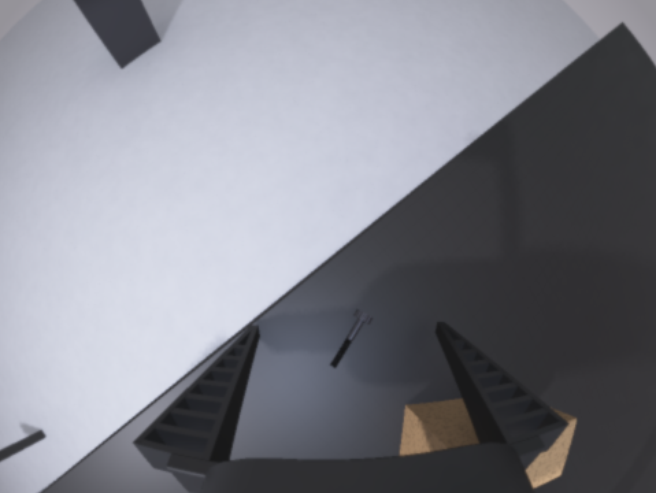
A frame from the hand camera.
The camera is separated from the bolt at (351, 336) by 14.1 cm.
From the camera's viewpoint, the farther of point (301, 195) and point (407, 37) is point (407, 37).
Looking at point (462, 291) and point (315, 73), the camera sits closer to point (462, 291).
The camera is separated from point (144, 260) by 100.1 cm.
